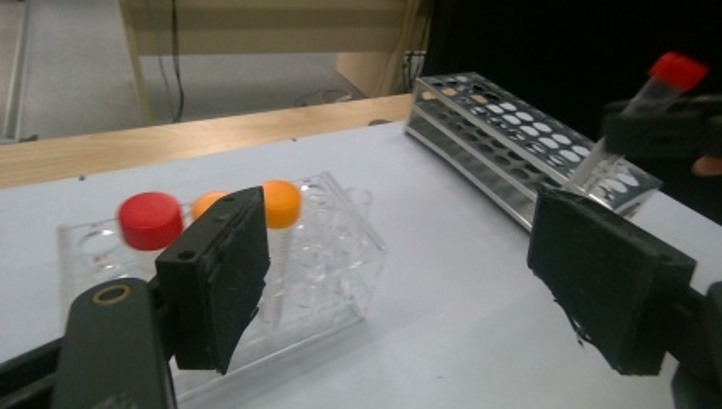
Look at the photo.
Question: From where this photo was taken, how far away is the spot at pixel column 559, row 319?
a. 29.0 centimetres
b. 54.9 centimetres
Answer: a. 29.0 centimetres

Question: Which sits further from the lens, the spot at pixel column 567, row 103 or the spot at pixel column 421, row 46?
a. the spot at pixel column 421, row 46
b. the spot at pixel column 567, row 103
Answer: a. the spot at pixel column 421, row 46

Question: What is the depth value of the spot at pixel column 60, row 125?
a. 16.4 centimetres
b. 145.9 centimetres
c. 33.9 centimetres
d. 70.4 centimetres
Answer: b. 145.9 centimetres

Question: Give an estimate of the distance between the spot at pixel column 567, row 103 and the spot at pixel column 559, row 319.
a. 59.1 centimetres
b. 100.6 centimetres
Answer: b. 100.6 centimetres

Question: Say how far the spot at pixel column 60, row 125 is from the spot at pixel column 501, row 51.
a. 170.5 centimetres
b. 307.1 centimetres
c. 553.2 centimetres
d. 94.7 centimetres
Answer: a. 170.5 centimetres

Question: camera to the spot at pixel column 501, row 51 distance pls
a. 127.2 centimetres
b. 83.9 centimetres
c. 192.8 centimetres
d. 55.4 centimetres
Answer: a. 127.2 centimetres

Question: How far back from the lens is the spot at pixel column 699, row 271?
a. 54.3 centimetres
b. 36.6 centimetres
Answer: b. 36.6 centimetres

